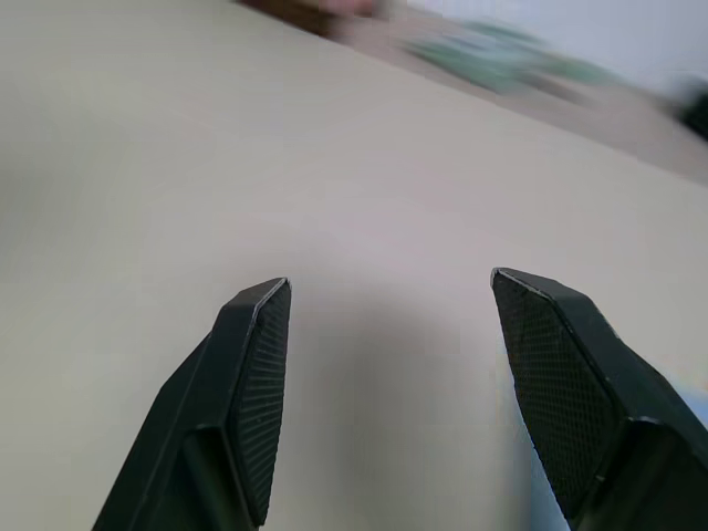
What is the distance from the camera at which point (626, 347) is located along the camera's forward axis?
65mm

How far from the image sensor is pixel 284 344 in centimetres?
9.0

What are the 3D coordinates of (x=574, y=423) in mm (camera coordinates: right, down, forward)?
(35, 24, 66)

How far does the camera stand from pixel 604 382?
0.061m

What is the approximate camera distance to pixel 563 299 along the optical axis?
0.075 meters

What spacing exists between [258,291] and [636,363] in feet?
0.213

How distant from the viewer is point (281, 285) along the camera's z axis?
0.298 feet

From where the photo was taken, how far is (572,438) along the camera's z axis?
0.219 ft

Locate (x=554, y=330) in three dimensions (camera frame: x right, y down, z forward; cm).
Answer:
(3.4, 1.1, 7.2)

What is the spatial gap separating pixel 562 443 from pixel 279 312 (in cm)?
5.4

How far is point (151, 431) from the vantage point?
0.060 m

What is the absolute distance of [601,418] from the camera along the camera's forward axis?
6.1 cm

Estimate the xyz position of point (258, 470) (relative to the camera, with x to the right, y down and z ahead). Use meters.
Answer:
(-0.014, 0.033, 0.070)

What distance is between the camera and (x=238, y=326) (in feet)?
0.238
